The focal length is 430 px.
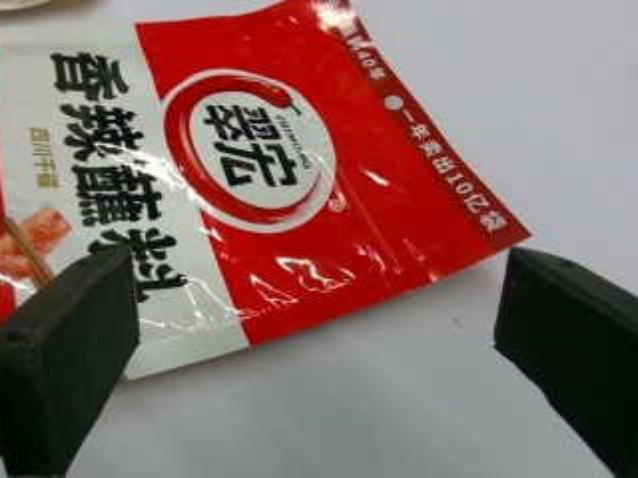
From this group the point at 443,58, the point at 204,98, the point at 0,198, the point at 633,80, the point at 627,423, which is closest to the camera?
the point at 627,423

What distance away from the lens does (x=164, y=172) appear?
5.86 inches

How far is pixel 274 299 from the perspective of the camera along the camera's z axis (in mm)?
136

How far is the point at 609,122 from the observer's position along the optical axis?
239 millimetres

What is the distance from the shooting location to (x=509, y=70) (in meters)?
0.241

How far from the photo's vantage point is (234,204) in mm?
150

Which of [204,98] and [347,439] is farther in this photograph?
[204,98]

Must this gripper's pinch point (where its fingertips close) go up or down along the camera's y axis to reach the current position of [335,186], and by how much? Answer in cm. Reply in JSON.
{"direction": "up", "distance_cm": 2.6}

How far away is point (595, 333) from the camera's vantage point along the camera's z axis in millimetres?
75

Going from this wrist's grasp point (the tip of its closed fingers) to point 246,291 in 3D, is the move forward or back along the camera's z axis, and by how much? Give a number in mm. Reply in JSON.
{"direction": "forward", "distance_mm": 23}

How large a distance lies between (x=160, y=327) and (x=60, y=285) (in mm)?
53

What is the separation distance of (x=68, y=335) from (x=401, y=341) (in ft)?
0.353

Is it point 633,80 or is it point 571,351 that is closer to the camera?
point 571,351

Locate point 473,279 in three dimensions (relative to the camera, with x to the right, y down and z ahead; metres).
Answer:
(0.057, 0.015, 0.167)

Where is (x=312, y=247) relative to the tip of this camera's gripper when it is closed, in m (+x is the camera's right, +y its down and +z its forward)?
(-0.001, -0.003, 0.036)

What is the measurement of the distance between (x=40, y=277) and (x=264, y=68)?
0.129m

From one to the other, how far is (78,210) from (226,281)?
0.051m

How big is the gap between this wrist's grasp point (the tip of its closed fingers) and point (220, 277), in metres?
0.038

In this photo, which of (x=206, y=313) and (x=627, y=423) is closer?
(x=627, y=423)

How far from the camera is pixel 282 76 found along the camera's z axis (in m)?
0.191

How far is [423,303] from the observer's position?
156 mm

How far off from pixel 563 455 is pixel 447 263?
0.068 meters

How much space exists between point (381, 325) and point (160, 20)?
16.8 centimetres

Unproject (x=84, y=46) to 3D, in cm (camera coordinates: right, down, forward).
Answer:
(-9.8, -8.1, 17.2)

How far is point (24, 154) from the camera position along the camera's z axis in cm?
13.0

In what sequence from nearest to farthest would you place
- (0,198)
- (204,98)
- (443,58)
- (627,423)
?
(627,423) → (0,198) → (204,98) → (443,58)

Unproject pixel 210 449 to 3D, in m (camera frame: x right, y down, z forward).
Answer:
(-0.030, 0.057, 0.115)
